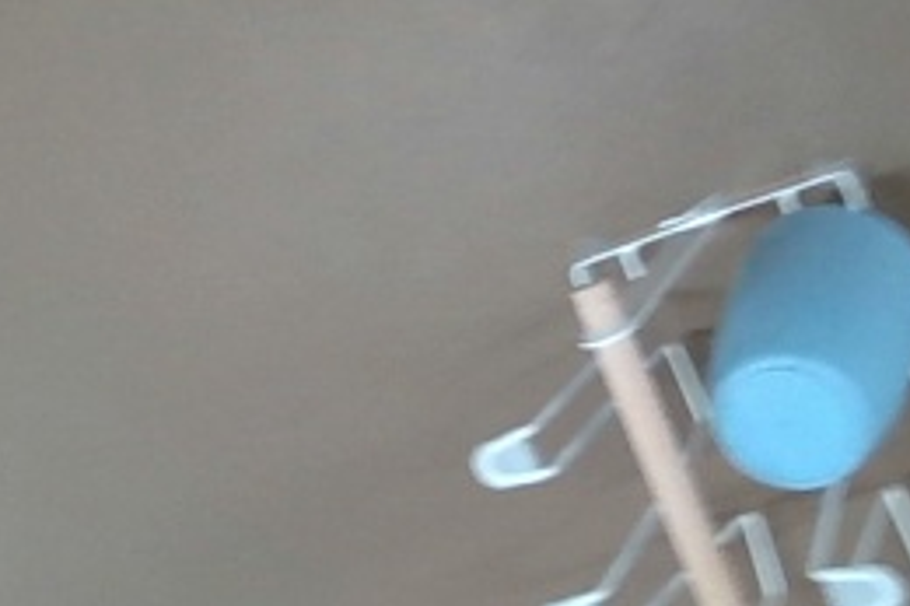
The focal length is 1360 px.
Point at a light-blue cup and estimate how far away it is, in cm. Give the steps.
Location: (834, 303)
Edges: (725, 307), (908, 387)
Size in the image = sqrt((908 - 725)^2 + (387 - 307)^2) = 200 px
Real size: about 6.9 cm
Distance from the camera = focal length * real size / size in the image = 1360 * 6.9 / 200 = 46.9 cm
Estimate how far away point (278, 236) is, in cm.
70.4
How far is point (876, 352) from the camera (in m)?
0.456
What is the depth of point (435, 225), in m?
0.668
